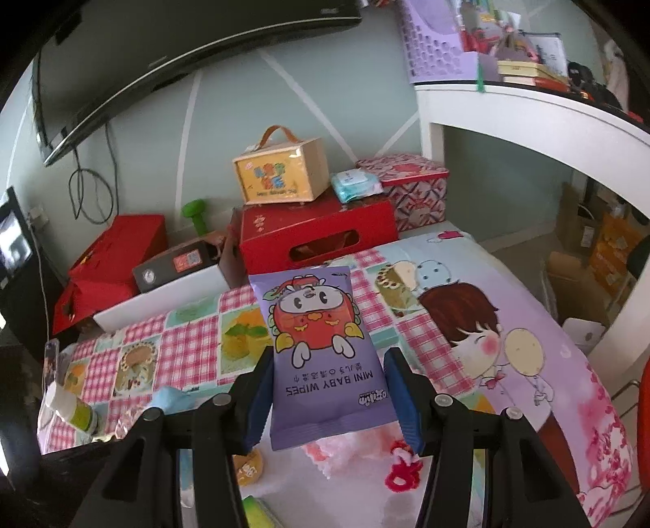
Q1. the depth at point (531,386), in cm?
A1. about 19.3 cm

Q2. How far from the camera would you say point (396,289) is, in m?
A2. about 0.364 m

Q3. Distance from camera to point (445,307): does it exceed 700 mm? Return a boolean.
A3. false

